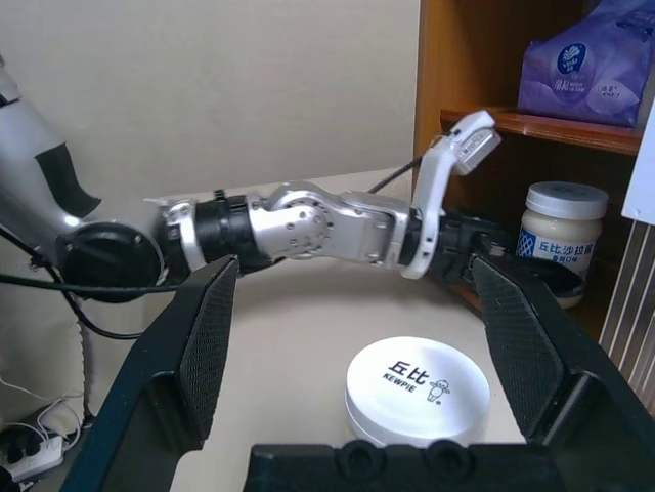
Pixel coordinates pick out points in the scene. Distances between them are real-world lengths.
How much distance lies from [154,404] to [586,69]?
314 mm

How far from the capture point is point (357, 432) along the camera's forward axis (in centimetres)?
15.6

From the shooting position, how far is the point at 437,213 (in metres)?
0.298

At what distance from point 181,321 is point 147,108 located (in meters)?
0.931

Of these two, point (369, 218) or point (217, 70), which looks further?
point (217, 70)

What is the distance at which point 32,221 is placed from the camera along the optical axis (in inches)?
10.72

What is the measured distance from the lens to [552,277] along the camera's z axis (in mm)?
283

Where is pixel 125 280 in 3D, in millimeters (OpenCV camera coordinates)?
(-136, 24, 278)

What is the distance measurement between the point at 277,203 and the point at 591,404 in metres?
0.251

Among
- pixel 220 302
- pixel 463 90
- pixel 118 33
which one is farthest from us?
pixel 118 33

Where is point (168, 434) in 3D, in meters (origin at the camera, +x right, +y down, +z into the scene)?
(-0.028, 0.034, 0.072)

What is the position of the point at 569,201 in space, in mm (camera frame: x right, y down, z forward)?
(167, -30, 271)

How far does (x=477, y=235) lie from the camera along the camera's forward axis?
306mm

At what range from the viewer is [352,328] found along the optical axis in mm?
344

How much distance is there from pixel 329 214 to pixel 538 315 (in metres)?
0.227

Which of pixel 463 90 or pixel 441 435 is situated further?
pixel 463 90

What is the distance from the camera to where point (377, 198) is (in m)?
0.317

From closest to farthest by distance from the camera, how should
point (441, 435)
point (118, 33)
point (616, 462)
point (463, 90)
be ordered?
1. point (616, 462)
2. point (441, 435)
3. point (463, 90)
4. point (118, 33)

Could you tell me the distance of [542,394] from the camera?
0.237 ft

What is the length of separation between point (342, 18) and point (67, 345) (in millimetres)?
1038

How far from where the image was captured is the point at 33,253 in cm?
28.8

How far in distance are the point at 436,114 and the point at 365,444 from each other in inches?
13.40
